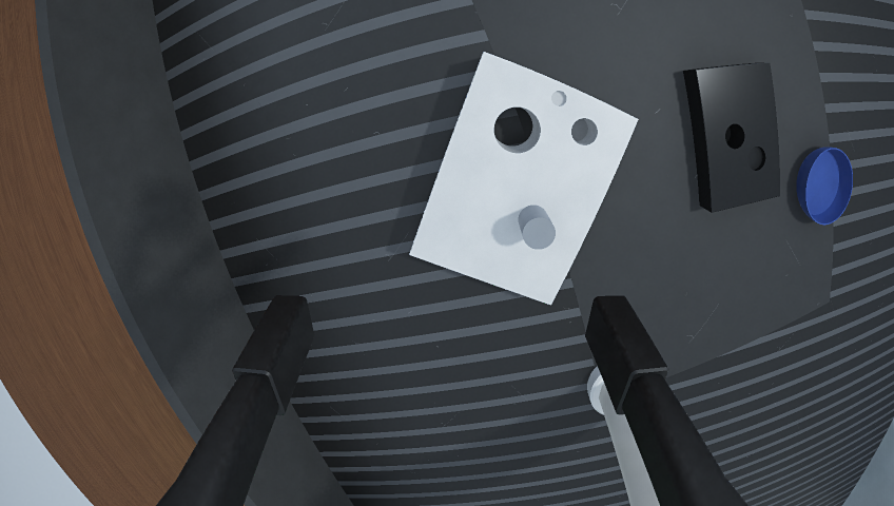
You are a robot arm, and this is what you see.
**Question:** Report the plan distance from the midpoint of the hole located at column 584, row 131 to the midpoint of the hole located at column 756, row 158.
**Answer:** 7.5 inches

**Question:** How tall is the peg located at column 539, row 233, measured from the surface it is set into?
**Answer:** 1.4 inches

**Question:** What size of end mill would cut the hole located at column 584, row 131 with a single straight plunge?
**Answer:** 0.9 inches

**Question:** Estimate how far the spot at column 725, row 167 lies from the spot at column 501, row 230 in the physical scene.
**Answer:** 9.0 inches

